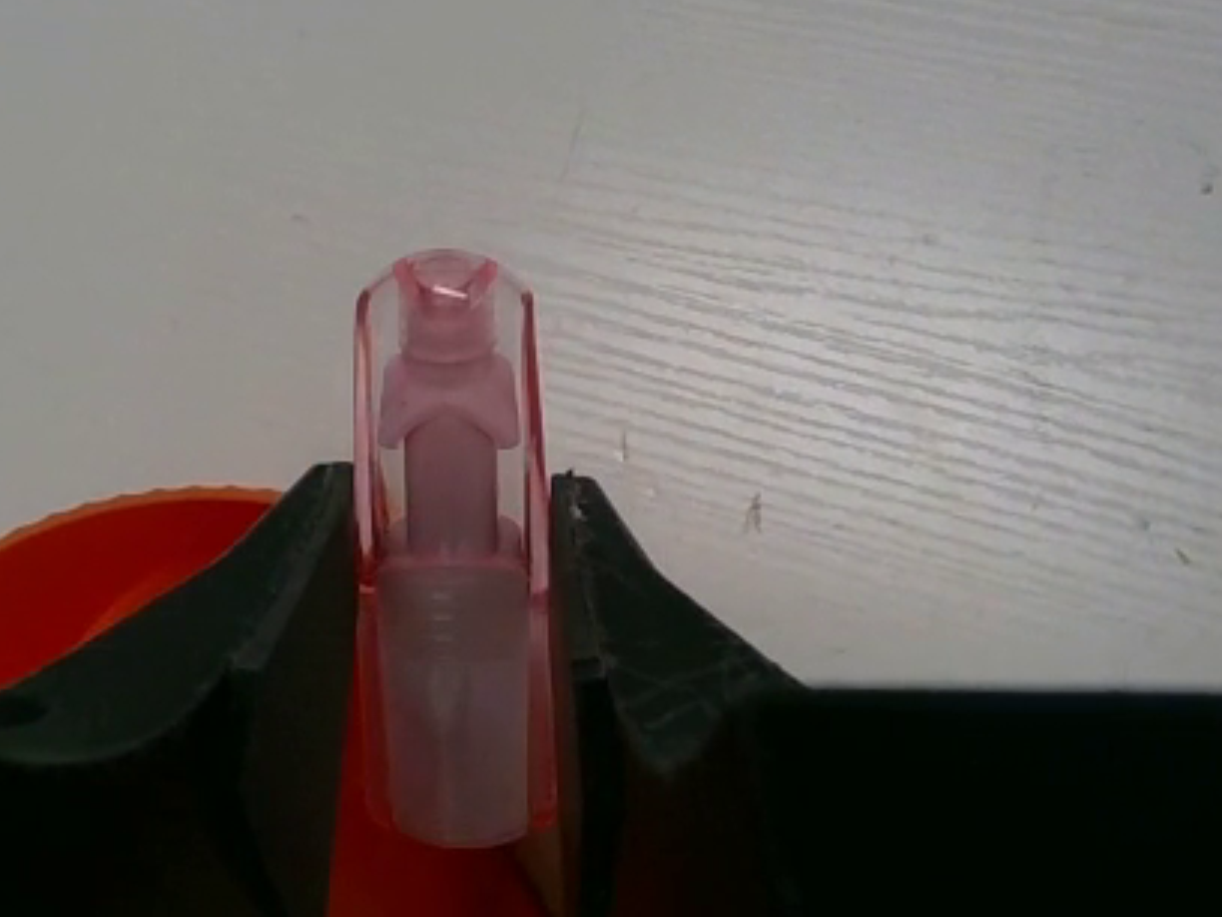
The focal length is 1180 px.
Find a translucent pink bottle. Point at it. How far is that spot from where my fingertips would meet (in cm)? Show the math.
Where the fingertips would meet: pixel (455, 497), depth: about 14.9 cm
Translucent pink bottle: pixel (450, 486), depth: about 14.2 cm
Forward = object depth - fingertip depth = 14.2 - 14.9 = -0.7 cm
Right of the fingertips: about 0.0 cm
Down from the fingertips: about -0.2 cm
Straight-line distance = sqrt(forward^2 + right^2 + down^2) = sqrt((-0.7)^2 + 0.0^2 + (-0.2)^2) = 0.7 cm
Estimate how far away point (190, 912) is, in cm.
6.7
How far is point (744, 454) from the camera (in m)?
0.258
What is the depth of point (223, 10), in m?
0.293
